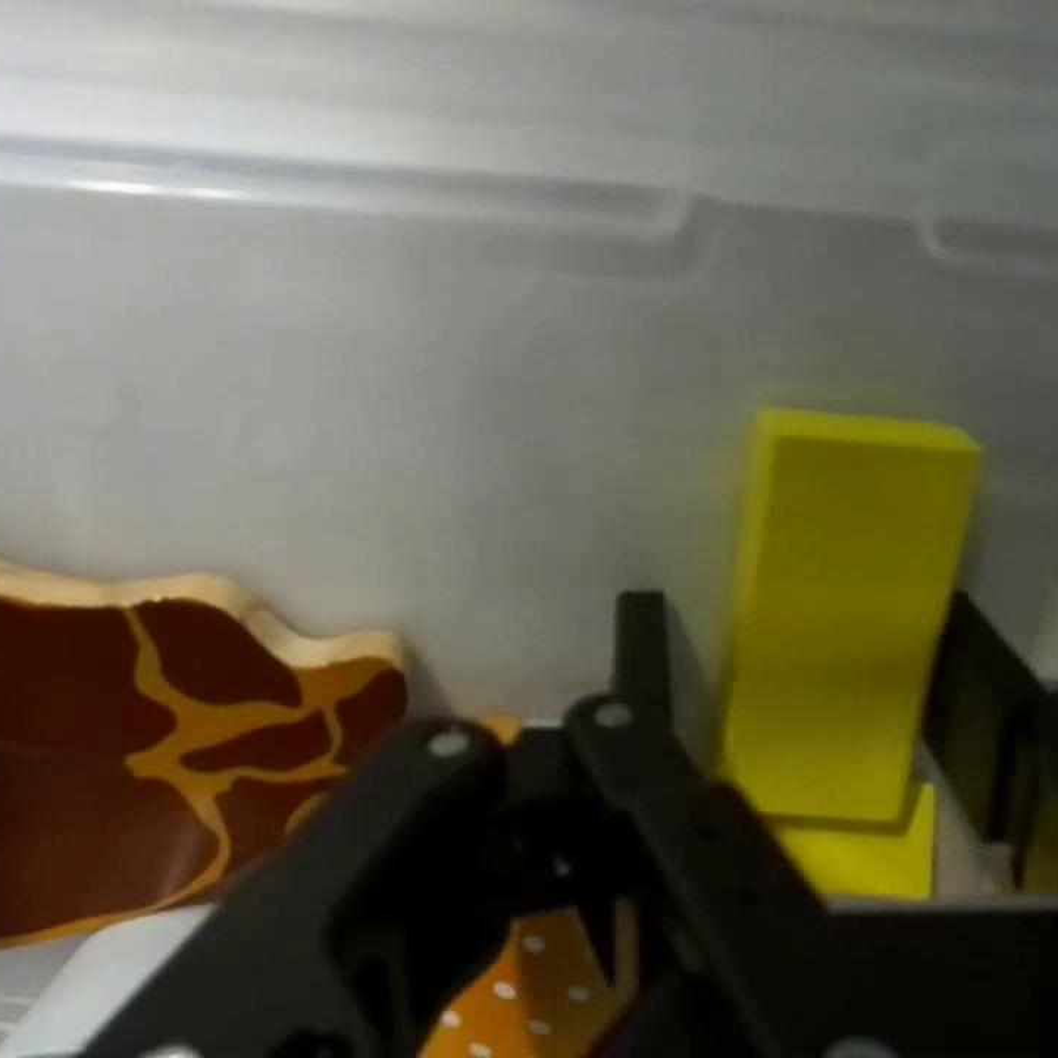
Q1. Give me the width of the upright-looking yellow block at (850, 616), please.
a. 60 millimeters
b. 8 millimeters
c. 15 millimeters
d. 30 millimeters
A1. d. 30 millimeters

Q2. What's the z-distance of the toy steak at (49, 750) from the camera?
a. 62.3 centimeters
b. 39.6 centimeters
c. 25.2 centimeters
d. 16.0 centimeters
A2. d. 16.0 centimeters

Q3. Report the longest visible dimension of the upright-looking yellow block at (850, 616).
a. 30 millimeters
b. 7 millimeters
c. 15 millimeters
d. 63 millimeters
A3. d. 63 millimeters

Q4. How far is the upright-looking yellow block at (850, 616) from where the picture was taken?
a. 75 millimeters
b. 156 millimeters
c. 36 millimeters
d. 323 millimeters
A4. b. 156 millimeters

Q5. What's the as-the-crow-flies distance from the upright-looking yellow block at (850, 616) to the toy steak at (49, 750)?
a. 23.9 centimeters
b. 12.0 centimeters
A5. b. 12.0 centimeters

